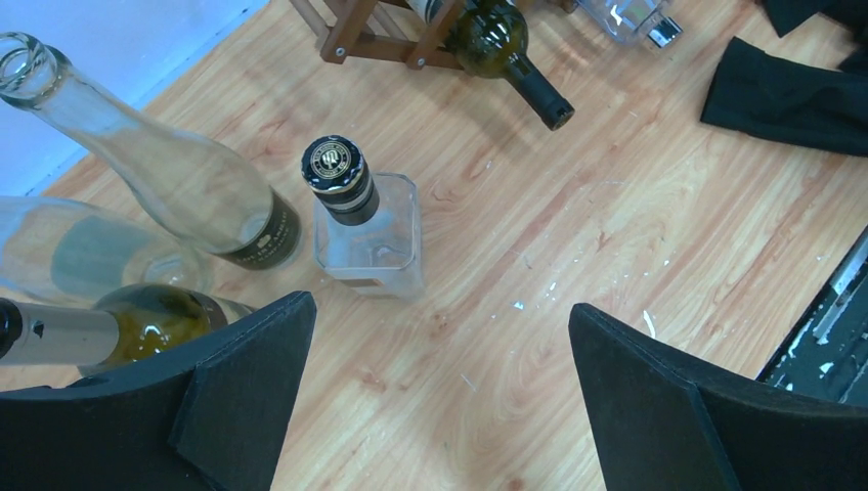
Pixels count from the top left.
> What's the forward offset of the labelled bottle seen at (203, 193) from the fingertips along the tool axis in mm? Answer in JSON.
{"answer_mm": 145}
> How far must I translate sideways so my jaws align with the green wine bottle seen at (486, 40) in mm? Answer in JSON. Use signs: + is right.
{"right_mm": 37}
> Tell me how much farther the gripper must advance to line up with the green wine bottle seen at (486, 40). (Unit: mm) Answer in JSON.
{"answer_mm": 345}
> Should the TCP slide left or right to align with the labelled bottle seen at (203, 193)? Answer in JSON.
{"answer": "left"}
